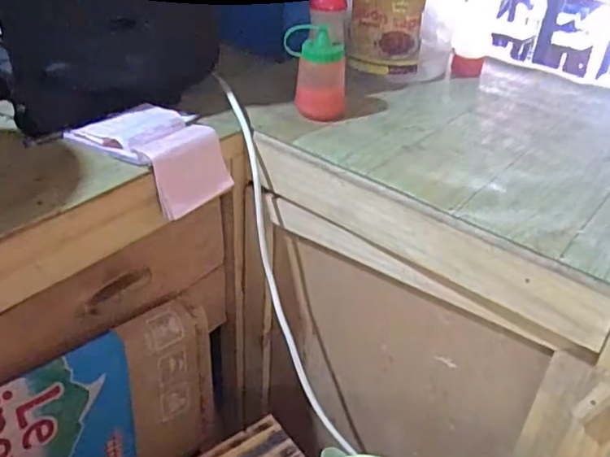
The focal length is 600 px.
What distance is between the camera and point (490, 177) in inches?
29.55

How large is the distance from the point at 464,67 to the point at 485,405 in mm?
562

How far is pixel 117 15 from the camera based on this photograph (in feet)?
2.580

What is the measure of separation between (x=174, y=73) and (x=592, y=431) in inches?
27.59

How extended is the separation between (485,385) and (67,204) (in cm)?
57.3

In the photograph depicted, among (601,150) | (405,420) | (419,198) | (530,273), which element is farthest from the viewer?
(405,420)

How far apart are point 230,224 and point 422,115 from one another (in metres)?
0.332

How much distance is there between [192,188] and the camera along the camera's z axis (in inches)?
30.26

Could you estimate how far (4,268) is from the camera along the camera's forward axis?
2.064ft

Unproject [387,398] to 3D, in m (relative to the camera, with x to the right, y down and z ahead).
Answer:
(0.126, 0.258, 0.911)

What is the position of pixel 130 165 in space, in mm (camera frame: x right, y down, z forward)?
(-213, -77, 732)

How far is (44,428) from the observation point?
2.269 ft

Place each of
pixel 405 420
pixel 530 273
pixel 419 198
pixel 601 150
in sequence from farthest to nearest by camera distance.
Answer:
pixel 405 420 → pixel 601 150 → pixel 419 198 → pixel 530 273

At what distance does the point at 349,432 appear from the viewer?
97.7 cm

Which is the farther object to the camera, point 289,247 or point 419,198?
point 289,247

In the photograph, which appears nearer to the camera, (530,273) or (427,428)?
(530,273)

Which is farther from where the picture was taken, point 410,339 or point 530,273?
point 410,339

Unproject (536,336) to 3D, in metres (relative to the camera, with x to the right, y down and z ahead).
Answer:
(0.270, 0.126, 0.698)

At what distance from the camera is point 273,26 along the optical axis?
97.2 centimetres

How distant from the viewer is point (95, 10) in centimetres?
76.9

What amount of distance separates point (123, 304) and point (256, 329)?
286 mm

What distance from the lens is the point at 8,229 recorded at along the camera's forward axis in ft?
2.009

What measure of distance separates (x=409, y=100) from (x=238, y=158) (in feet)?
0.940
